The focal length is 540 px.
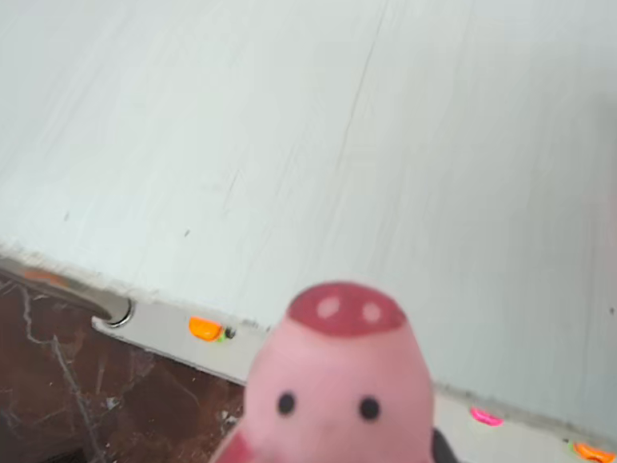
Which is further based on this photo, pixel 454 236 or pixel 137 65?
pixel 137 65

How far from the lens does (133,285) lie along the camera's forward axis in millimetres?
191

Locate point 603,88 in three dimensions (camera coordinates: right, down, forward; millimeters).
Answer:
(109, -50, 191)

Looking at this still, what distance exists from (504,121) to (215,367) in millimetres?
342

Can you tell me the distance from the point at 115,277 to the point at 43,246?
0.103ft

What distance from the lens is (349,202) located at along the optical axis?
19.0 centimetres

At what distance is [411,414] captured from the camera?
8.0cm

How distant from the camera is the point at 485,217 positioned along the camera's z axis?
7.12 inches

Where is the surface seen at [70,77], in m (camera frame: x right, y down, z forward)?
(-0.101, -0.062, 0.228)

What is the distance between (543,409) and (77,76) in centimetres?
20.9

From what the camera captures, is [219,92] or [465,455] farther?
[465,455]

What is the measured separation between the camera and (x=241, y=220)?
0.634ft

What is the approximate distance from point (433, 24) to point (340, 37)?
3.9 centimetres

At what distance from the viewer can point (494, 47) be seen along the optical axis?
0.668 feet

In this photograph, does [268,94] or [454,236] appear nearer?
[454,236]

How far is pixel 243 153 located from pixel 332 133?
0.03 meters

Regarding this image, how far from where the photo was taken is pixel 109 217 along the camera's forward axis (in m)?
0.20

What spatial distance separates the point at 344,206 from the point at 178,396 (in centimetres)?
39.4

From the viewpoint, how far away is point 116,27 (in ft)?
0.77

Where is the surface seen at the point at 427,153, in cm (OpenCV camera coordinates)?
(4.3, -2.7, 19.2)

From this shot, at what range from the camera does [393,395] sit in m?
0.08

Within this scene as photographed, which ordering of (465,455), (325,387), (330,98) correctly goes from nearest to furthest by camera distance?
(325,387) < (330,98) < (465,455)

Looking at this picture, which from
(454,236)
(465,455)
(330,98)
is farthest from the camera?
(465,455)
